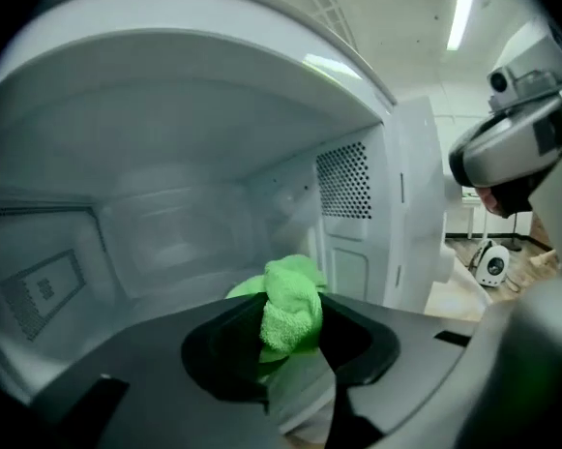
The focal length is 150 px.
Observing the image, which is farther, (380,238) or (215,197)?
(215,197)

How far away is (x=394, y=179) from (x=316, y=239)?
9.3 cm

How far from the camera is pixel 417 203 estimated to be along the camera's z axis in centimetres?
9.5

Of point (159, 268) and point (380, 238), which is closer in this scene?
point (380, 238)

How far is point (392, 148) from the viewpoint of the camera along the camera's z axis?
7.8 cm

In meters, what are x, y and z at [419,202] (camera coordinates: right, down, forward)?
(0.116, -0.018, 0.094)

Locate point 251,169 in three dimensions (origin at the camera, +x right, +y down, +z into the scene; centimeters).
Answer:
(-4.2, -7.9, 20.2)

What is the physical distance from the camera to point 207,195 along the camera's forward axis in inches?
10.21

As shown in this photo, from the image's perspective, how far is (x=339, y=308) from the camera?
0.07m

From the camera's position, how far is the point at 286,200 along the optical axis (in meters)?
0.18

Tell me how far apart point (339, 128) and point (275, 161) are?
9.5cm

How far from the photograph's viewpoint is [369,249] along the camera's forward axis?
10.5 cm

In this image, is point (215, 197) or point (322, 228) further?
point (215, 197)

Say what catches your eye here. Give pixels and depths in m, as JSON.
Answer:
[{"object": "vented wall", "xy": [343, 180], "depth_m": 0.110}, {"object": "green cloth", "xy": [292, 304], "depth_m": 0.079}]

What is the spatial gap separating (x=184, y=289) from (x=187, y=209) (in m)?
0.15

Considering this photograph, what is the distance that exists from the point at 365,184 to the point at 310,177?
0.06 metres

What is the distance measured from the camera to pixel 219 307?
7.1 cm

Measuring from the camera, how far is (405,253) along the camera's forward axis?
0.11m
